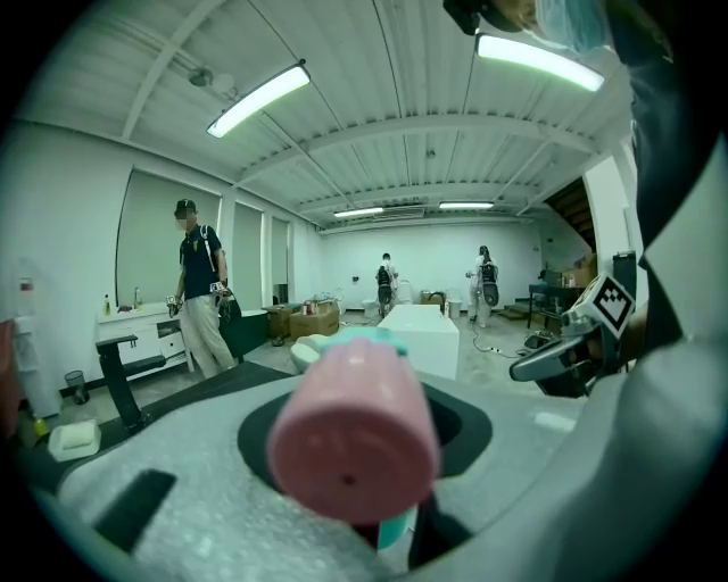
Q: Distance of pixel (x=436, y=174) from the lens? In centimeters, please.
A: 273.7 centimeters
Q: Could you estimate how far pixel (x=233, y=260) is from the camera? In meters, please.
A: 2.635 meters
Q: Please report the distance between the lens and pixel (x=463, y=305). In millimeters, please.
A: 4431 millimeters
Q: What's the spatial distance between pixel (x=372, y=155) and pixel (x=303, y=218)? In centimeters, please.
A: 284.3 centimeters
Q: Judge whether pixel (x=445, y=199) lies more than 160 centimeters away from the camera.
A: yes
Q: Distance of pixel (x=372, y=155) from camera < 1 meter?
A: no
